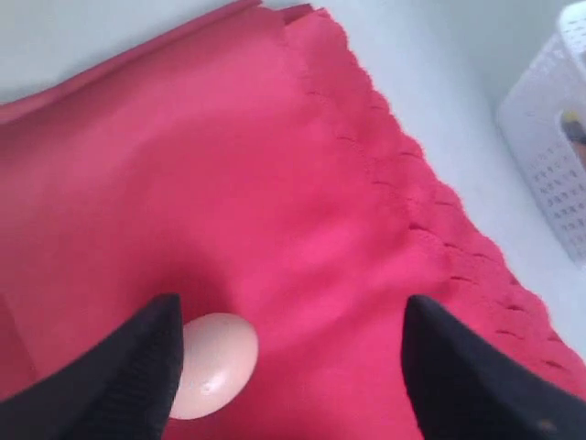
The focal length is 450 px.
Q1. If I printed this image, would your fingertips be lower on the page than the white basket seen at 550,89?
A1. yes

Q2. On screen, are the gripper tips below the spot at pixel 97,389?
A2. no

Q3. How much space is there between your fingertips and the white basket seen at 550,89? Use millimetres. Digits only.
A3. 217

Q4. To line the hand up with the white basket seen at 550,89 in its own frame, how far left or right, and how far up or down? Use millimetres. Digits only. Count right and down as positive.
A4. [144, -43]

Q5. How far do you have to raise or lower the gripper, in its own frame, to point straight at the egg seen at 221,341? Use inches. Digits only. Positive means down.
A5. 2.6

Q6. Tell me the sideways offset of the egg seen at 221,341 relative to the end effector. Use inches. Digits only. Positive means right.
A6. -1.4

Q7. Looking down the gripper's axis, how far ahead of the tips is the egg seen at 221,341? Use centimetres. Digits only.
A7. 8.1

